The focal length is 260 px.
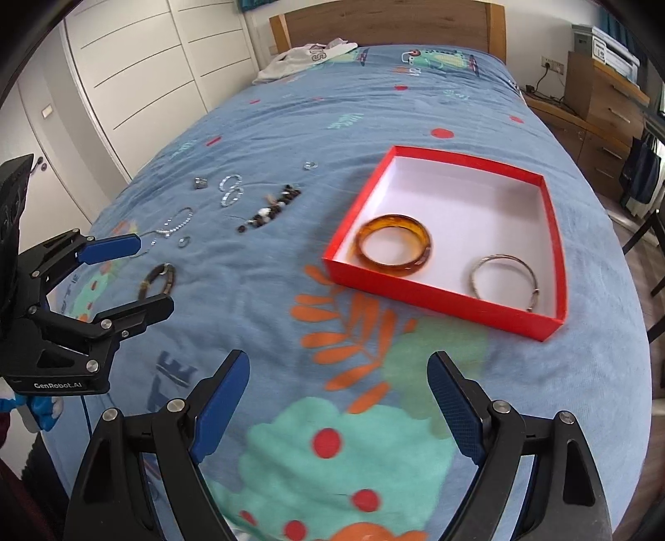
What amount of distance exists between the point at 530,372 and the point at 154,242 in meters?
0.518

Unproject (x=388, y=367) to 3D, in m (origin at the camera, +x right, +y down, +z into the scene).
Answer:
(0.037, 0.062, 0.182)

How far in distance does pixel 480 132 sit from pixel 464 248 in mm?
338

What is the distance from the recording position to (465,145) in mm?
342

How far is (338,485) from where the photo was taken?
135mm

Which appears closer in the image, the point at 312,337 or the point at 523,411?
the point at 523,411

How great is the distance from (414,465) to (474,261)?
0.183m

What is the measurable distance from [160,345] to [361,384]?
0.226 m

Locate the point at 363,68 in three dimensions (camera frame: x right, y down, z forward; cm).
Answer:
(11.6, -97.7, 85.9)

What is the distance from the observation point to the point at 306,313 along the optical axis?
222 millimetres

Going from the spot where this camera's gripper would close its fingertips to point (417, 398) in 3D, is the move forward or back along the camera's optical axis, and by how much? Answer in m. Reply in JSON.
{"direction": "forward", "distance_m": 0.035}

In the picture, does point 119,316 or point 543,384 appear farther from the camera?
point 543,384

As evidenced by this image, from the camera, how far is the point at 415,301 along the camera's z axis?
201 millimetres

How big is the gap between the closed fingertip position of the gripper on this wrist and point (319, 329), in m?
0.084

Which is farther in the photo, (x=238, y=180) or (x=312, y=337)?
(x=238, y=180)

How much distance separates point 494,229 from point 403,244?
0.107 metres

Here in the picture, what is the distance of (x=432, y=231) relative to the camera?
0.251m

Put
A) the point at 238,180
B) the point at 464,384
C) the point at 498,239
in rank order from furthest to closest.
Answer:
the point at 238,180, the point at 498,239, the point at 464,384

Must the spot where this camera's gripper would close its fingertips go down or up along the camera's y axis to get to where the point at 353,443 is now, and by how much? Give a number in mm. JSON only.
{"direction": "down", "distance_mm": 74}

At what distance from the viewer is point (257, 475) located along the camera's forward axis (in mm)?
150

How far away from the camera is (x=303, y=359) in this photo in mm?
200

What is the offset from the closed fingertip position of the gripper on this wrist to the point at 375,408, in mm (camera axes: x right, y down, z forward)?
(25, 52, 38)

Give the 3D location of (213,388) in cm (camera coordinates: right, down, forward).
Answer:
(-4.3, 3.6, 7.7)

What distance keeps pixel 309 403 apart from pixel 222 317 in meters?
0.123

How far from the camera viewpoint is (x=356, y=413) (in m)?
0.167

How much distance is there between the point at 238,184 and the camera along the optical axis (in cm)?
37.1

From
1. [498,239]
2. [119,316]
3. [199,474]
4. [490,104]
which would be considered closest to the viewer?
[199,474]
